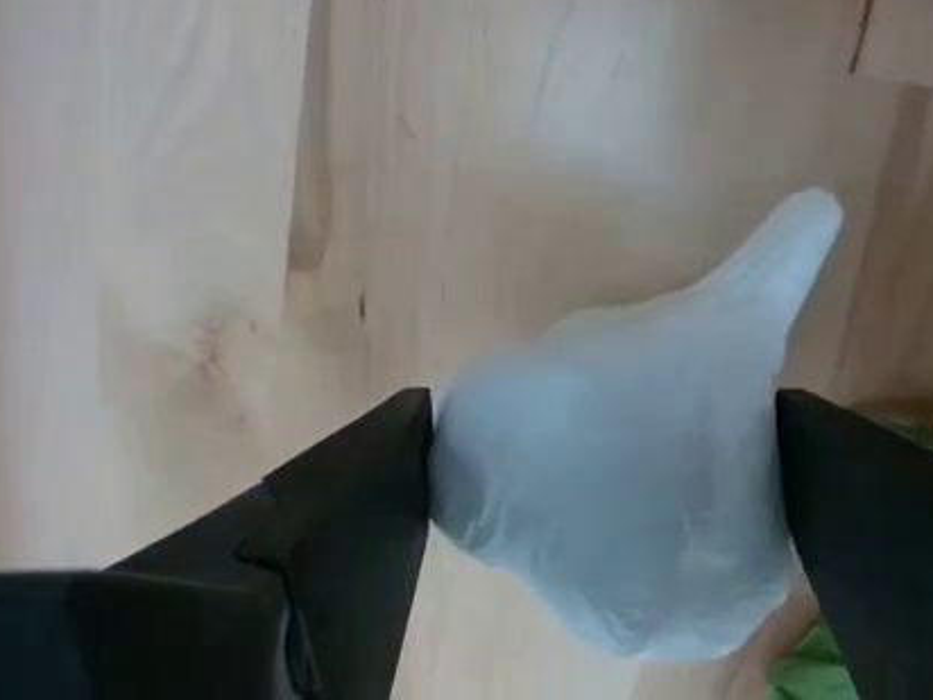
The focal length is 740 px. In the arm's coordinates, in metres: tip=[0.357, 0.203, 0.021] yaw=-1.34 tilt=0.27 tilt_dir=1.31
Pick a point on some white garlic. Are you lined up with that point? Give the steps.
White garlic: at (632, 461)
Going straight down, the gripper lands at: (605, 428)
Error right in the picture ≈ 0.005 m
Error up in the picture ≈ 0.000 m
Picture right, in the arm's axes = (cos(yaw), sin(yaw)) = (cos(-1.34), sin(-1.34)) = (0.229, -0.973)
Picture up, in the arm's axes = (-sin(yaw), cos(yaw)) = (0.973, 0.229)
Move = error right · picture right + error up · picture up = 0.005 · (0.229, -0.973) + 0.000 · (0.973, 0.229) = (0.001, -0.005) m
Goal = tip + move = (0.357, 0.203) + (0.001, -0.005) = (0.358, 0.198) m
Distance to move = √(0.001² + (-0.005)²) = 0.005 m
Lined up (within 0.02 m)? 0.005 < 0.02, so yes
